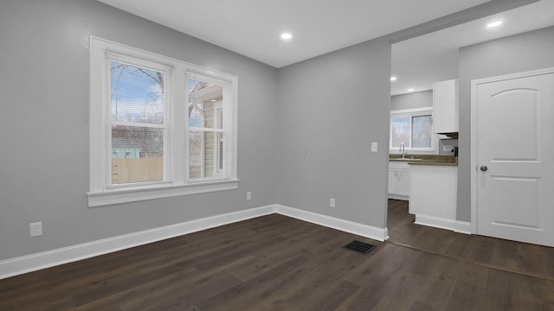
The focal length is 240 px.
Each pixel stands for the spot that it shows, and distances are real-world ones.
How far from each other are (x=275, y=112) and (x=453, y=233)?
133 inches

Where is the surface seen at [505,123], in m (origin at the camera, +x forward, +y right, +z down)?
(3.18, 3.03, -0.42)

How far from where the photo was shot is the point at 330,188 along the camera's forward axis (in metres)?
3.79

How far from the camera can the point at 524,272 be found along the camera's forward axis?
7.52ft

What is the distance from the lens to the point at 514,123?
3117 millimetres

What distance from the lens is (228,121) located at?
3840mm

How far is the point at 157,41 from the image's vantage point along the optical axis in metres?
2.99

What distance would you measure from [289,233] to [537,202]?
10.3 feet

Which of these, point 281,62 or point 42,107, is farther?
point 281,62

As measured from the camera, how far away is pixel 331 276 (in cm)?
223

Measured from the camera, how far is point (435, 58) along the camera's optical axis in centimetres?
393

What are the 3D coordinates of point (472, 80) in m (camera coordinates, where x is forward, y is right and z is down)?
(3.39, 2.77, -1.06)

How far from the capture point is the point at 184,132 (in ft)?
10.7

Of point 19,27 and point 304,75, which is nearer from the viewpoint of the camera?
point 19,27

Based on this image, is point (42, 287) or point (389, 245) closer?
point (42, 287)

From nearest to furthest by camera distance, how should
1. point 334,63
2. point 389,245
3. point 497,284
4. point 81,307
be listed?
1. point 81,307
2. point 497,284
3. point 389,245
4. point 334,63

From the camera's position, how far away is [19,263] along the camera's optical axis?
2176 millimetres

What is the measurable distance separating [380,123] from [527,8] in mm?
1827

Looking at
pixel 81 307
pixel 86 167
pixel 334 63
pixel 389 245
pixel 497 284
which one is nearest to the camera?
pixel 81 307

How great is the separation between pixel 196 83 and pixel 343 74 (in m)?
2.17

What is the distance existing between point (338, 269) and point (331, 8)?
275 cm

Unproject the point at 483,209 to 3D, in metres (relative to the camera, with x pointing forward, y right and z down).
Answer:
(3.32, 2.86, 0.75)

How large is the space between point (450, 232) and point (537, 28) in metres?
2.84
